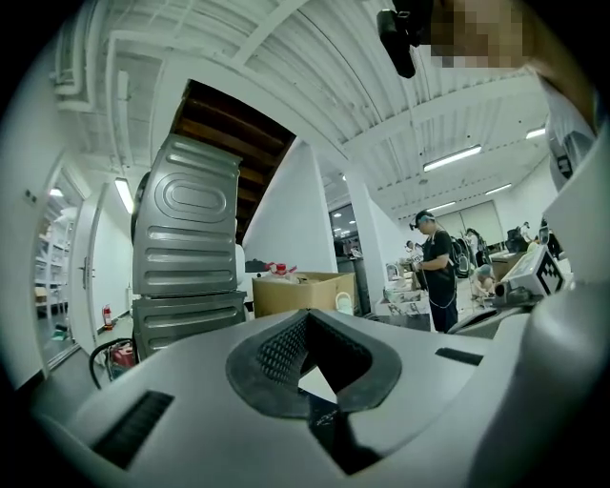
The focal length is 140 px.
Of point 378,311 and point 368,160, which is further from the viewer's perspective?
point 368,160

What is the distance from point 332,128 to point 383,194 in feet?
8.648

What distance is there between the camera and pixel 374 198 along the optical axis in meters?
3.622

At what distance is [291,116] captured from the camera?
1.181 meters

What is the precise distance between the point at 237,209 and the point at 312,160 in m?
1.259

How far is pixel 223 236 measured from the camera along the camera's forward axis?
26.78 inches

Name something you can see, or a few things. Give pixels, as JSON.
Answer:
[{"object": "person", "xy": [438, 273]}]

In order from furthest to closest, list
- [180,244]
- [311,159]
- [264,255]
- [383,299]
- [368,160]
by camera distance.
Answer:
[368,160]
[264,255]
[311,159]
[383,299]
[180,244]

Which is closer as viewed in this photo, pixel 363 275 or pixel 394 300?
pixel 394 300

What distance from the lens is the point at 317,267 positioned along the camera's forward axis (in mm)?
1367

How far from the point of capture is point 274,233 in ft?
6.068

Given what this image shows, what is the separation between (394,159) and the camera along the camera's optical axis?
7.500 ft

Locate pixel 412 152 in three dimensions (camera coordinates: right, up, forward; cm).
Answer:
(197.6, 164.3, 205.3)

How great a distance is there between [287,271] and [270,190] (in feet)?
4.938

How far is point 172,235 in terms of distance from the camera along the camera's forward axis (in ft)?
1.644

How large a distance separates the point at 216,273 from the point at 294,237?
1051 millimetres

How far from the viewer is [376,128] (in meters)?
1.550

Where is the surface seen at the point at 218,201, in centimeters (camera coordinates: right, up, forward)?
(-46.3, 21.6, 69.3)
